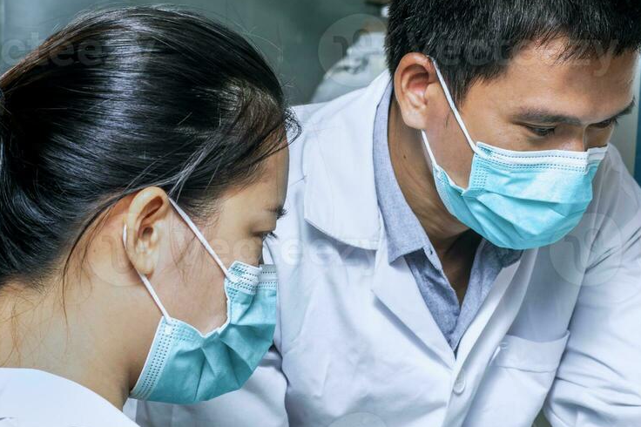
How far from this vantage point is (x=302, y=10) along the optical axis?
319 cm

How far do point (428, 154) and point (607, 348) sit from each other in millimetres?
345

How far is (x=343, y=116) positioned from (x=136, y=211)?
535 millimetres

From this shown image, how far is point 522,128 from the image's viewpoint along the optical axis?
4.10 feet

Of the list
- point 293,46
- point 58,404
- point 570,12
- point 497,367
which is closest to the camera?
point 58,404

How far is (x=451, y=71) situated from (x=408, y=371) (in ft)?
1.11

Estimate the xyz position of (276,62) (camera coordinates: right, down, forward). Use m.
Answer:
(-0.04, -0.14, 1.14)

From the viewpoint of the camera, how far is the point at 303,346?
1317 millimetres

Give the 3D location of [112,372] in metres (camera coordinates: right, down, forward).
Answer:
(-0.17, 0.13, 0.97)

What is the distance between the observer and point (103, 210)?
942 millimetres

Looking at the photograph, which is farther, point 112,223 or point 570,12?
point 570,12

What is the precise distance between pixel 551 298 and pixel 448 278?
0.14 meters

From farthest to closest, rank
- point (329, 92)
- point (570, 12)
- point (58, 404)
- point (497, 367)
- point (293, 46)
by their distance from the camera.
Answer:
point (293, 46)
point (329, 92)
point (497, 367)
point (570, 12)
point (58, 404)

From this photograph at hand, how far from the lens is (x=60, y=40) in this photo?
1010mm

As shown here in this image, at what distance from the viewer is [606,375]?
56.6 inches

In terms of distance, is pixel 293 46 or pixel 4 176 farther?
pixel 293 46

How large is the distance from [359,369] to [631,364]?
341 mm

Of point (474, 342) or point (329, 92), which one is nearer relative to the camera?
point (474, 342)

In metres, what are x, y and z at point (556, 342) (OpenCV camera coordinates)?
(0.29, 0.16, 1.46)

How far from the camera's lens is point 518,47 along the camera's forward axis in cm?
123

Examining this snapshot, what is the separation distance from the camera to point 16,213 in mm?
950

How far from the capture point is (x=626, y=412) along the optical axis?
54.9 inches

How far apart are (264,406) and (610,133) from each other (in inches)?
19.0
